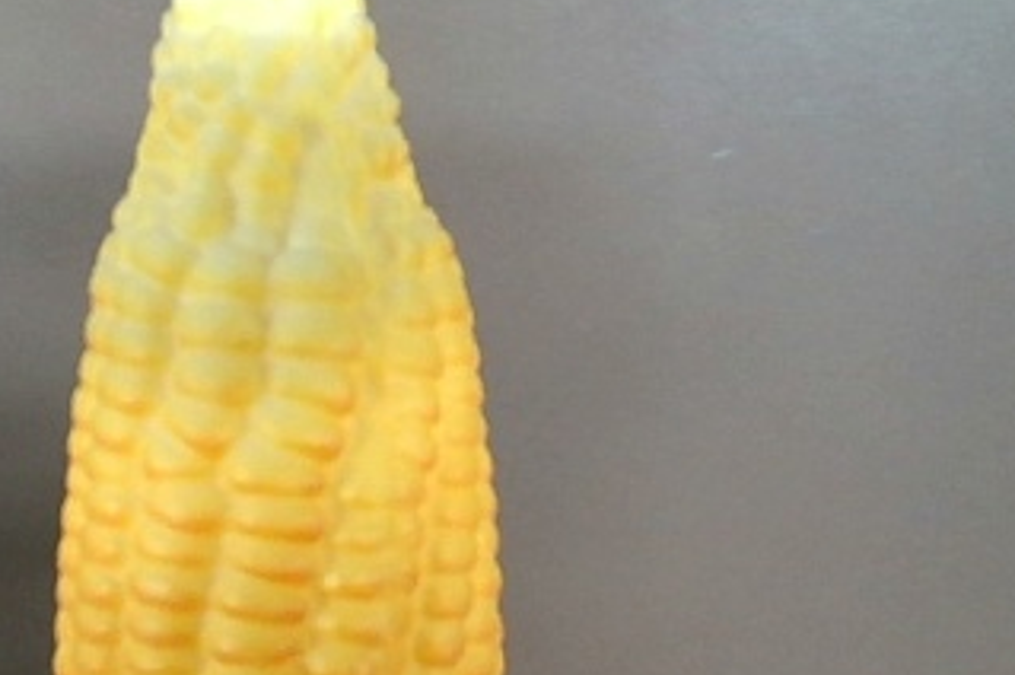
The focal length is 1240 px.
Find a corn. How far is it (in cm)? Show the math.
Position in the image: (281, 581)
Edges: (65, 525), (494, 525)
Span in pixels = 494 - 65 = 429 px
Real span ≈ 4.0 cm
Distance from the camera = focal length × real span / span in pixels = 1240 × 4.0 / 429 = 11.6 cm
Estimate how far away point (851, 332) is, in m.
0.350
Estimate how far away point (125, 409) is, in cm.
10.9
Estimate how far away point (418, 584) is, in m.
0.112
